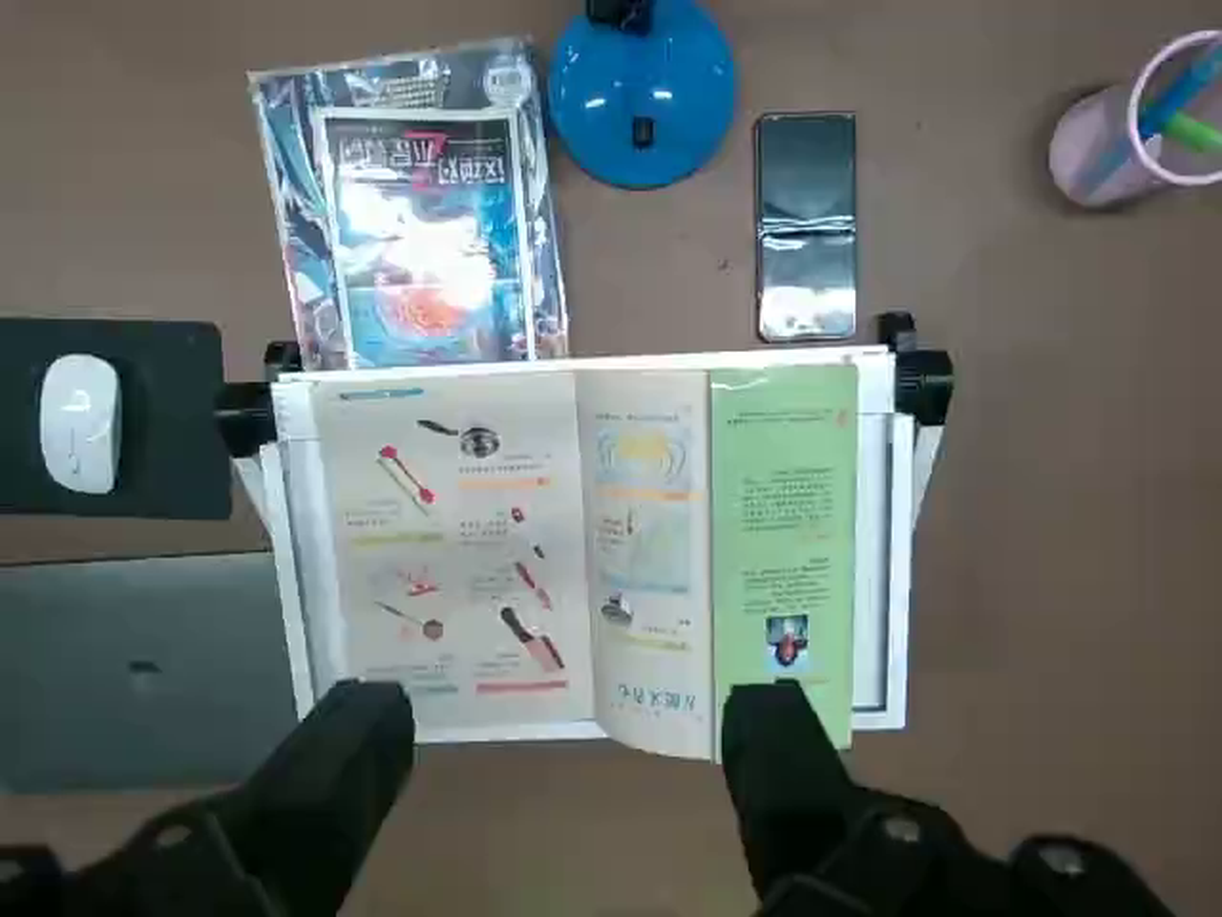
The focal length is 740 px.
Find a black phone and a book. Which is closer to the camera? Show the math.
Black phone: pixel (804, 151), depth ≈ 54.8 cm
Book: pixel (604, 545), depth ≈ 46.1 cm
Compare the depths: 46.1 < 54.8
Closer to the camera: book
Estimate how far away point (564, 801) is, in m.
0.656
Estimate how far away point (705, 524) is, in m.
0.431
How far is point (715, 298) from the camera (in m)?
0.574
